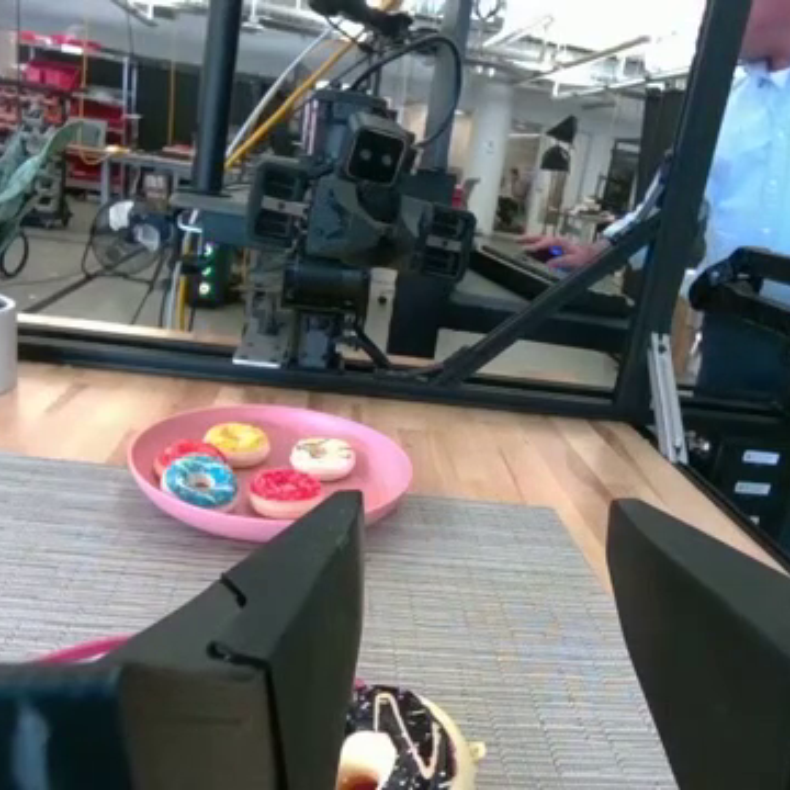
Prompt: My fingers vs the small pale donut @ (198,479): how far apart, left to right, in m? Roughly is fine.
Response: left: 0.17

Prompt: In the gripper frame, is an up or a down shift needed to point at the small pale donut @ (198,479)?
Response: down

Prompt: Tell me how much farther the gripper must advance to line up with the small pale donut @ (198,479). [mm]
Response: 333

